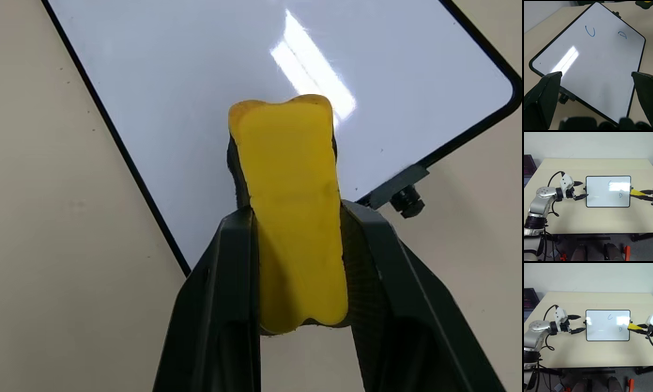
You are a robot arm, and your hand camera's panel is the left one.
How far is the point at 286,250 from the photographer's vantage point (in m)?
0.090

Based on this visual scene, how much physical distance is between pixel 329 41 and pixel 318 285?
6.34 inches

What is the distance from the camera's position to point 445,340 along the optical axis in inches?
2.41

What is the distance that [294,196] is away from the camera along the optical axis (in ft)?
0.308

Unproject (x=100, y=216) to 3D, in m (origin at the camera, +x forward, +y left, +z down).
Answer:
(0.223, 0.097, 0.012)

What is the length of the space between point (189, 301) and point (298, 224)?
1.37 inches

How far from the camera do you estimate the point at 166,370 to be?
0.192 ft

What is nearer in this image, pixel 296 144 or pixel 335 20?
pixel 296 144

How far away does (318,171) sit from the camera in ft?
0.314

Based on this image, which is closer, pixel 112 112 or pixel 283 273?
pixel 283 273

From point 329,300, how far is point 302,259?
1.1cm

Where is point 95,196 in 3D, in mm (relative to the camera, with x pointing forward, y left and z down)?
(226, 101, 0)

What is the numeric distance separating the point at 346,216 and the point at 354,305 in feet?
0.069

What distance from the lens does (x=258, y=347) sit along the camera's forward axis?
67 millimetres

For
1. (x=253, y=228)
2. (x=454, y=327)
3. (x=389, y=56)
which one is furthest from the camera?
(x=389, y=56)

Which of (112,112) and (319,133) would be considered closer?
(319,133)

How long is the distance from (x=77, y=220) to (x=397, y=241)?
0.652 feet

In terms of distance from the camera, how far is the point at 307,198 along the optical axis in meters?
0.094

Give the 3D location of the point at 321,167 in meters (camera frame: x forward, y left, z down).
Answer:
(0.096, -0.016, -0.008)

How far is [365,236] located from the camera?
0.076m

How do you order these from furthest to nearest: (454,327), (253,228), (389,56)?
(389,56)
(253,228)
(454,327)

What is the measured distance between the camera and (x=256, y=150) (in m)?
0.098
